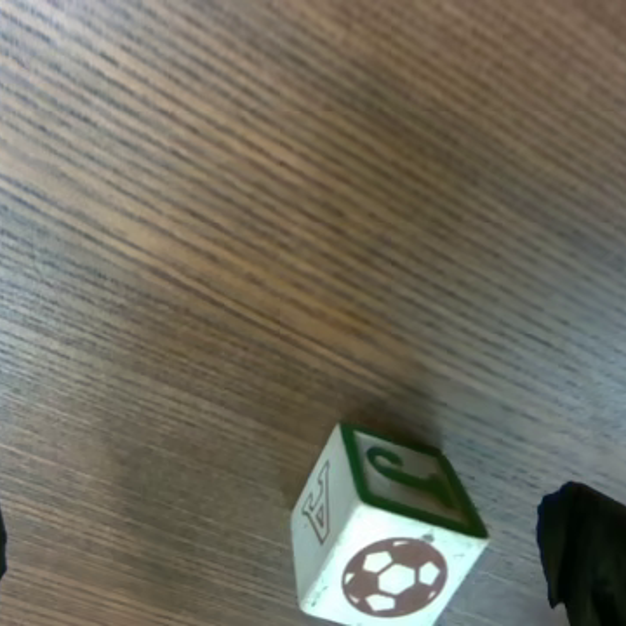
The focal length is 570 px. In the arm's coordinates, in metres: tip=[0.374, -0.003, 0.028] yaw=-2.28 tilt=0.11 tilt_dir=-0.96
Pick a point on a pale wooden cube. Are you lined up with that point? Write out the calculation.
Pale wooden cube: at (390, 538)
Going straight down, the gripper lands at: (272, 399)
Offset right in the picture ≈ 0.022 m
Offset up in the picture ≈ -0.014 m
Picture right, in the arm's axes = (cos(yaw), sin(yaw)) = (cos(-2.28), sin(-2.28)) = (-0.651, -0.759)
Picture up, in the arm's axes = (-sin(yaw), cos(yaw)) = (0.759, -0.651)
Move = offset right × picture right + offset up × picture up = 0.022 × (-0.651, -0.759) + (-0.014) × (0.759, -0.651) = (-0.025, -0.008) m
Target = tip + move = (0.374, -0.003) + (-0.025, -0.008) = (0.349, -0.011) m
Distance to move = √((-0.025)² + (-0.008)²) = 0.026 m
Lined up (within 0.02 m)? 0.026 ≥ 0.02, so no
